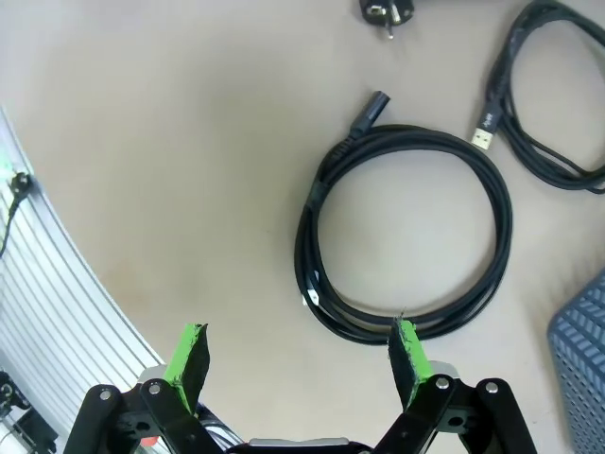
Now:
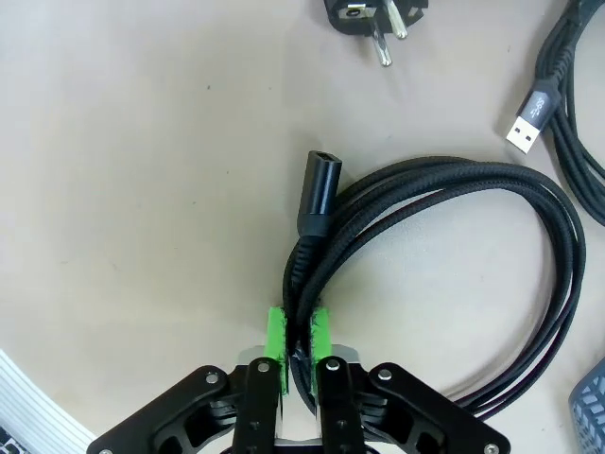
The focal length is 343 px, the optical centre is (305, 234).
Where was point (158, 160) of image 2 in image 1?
[254, 82]
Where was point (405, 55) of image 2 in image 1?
[403, 40]
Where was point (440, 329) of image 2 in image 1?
[427, 217]
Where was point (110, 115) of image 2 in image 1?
[226, 53]
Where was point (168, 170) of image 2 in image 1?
[260, 88]
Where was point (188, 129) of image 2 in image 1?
[276, 66]
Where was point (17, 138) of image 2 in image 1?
[148, 60]
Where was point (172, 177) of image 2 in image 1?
[261, 92]
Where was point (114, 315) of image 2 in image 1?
[195, 186]
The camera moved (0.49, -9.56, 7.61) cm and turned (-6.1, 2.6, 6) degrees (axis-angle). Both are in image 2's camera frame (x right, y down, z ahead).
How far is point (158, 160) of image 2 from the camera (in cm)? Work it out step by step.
Match in image 1: (254, 82)
Lens distortion: too large to triangulate
Estimated depth ≈ 13.8 cm
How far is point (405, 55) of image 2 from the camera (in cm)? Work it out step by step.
Match in image 1: (403, 40)
Lens distortion: too large to triangulate
Estimated depth ≈ 12.5 cm
